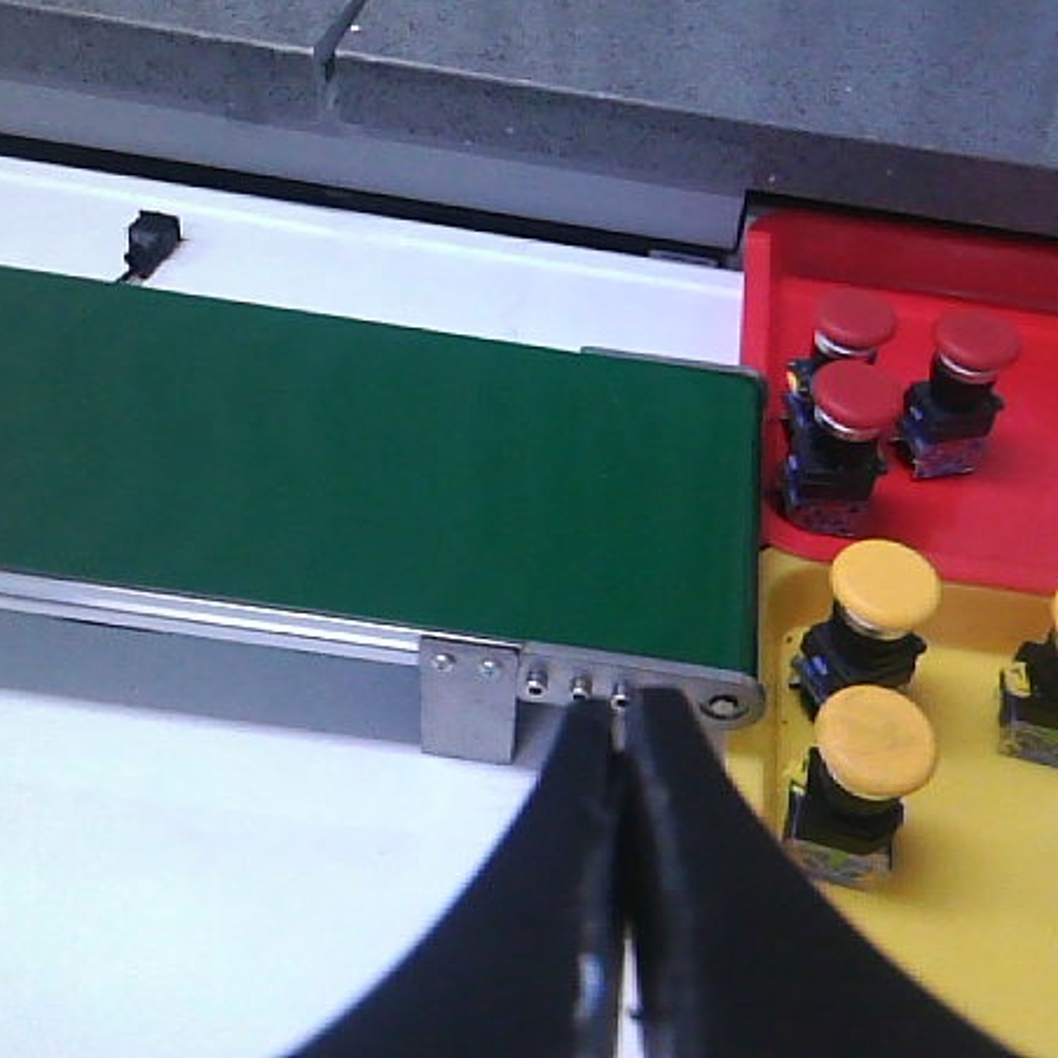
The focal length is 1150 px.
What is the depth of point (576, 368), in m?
0.468
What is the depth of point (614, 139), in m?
0.592
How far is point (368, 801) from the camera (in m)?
0.405
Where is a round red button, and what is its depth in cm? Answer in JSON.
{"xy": [855, 396], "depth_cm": 46.0}
